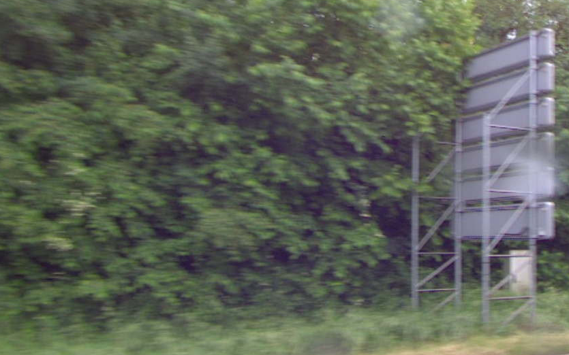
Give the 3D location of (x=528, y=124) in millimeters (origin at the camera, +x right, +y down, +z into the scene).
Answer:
(4019, -850, 10834)

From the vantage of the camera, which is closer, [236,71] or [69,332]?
[69,332]

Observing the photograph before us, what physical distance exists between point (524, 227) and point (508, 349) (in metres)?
3.01

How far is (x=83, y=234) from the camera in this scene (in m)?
10.1

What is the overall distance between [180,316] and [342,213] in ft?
11.0

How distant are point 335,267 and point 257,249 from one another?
4.45 feet

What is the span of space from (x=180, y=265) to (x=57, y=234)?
214cm

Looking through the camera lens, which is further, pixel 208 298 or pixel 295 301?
pixel 295 301

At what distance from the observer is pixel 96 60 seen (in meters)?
11.0

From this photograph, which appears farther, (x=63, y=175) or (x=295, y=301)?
(x=295, y=301)

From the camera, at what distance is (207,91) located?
11.2m

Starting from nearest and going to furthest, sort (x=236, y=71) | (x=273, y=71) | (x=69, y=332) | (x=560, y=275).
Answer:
1. (x=69, y=332)
2. (x=273, y=71)
3. (x=236, y=71)
4. (x=560, y=275)

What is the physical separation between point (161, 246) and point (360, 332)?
3.37 m

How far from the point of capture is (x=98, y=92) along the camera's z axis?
1062 centimetres

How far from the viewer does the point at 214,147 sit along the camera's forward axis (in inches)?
428

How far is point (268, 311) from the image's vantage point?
36.5 ft

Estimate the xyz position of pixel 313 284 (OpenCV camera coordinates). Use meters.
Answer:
(0.49, 1.73, 11.20)

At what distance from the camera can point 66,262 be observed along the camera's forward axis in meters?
9.64

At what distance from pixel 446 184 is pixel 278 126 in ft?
13.5

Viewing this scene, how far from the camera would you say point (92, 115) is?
1017cm

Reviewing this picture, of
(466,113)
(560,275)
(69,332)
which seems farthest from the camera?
(560,275)

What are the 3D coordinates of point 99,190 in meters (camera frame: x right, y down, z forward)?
(-2.66, 0.20, 10.02)

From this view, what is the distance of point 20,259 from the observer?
9626 millimetres
